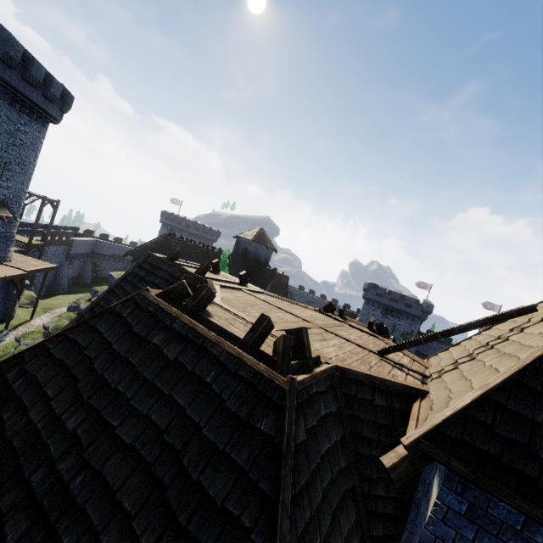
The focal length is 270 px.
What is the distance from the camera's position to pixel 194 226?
65000 millimetres

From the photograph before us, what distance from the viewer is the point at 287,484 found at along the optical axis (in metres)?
2.38

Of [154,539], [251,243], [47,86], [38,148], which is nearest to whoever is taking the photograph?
[154,539]

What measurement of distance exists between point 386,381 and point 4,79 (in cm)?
2985

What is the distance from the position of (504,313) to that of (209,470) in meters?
5.88

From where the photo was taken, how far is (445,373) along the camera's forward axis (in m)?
5.23

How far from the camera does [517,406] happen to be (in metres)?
3.00

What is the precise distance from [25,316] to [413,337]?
54.7 m

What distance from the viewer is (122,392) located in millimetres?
3383

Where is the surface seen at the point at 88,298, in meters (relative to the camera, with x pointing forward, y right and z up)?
(29.59, -19.93, -2.91)

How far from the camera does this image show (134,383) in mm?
3430

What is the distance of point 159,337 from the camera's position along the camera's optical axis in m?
3.80

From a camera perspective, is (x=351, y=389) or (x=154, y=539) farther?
(x=351, y=389)

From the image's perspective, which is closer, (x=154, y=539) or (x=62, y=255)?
(x=154, y=539)

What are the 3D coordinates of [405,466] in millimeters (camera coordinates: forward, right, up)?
(3012, 1482, -2160)

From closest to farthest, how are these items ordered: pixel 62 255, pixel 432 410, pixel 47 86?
pixel 432 410 < pixel 47 86 < pixel 62 255

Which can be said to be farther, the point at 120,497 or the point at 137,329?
the point at 137,329

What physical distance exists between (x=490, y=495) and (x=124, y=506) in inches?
141

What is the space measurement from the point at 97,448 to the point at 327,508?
8.52 ft

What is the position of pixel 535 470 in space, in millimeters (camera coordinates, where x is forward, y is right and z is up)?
(2662, 2591, -1951)

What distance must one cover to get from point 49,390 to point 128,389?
1231 mm

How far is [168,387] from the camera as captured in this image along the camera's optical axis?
327 centimetres

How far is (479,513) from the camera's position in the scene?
291cm
